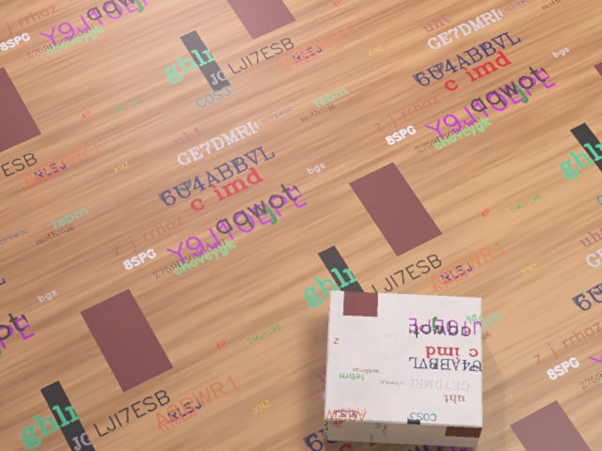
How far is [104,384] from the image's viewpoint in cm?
82.6

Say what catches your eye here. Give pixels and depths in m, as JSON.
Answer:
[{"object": "box", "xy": [403, 369], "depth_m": 0.800}]

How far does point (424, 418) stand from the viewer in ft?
2.583

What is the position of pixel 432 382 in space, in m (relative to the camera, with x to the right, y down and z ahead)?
(0.067, 0.081, 0.797)

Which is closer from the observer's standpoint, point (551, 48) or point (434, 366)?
point (434, 366)

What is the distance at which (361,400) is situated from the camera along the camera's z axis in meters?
0.792

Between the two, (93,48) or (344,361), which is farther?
(93,48)

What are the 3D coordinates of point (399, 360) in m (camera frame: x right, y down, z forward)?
(0.051, 0.070, 0.803)

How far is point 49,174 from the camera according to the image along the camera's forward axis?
0.890 metres

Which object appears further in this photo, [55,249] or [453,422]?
[55,249]

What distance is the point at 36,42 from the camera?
0.934 m

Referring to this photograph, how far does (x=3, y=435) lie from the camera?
2.664 feet

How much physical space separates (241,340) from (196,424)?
5.3 centimetres

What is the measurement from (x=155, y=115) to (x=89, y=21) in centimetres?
8.0

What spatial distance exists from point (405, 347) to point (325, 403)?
0.052 m

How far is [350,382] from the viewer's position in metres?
0.796

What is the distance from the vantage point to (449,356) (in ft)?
2.638
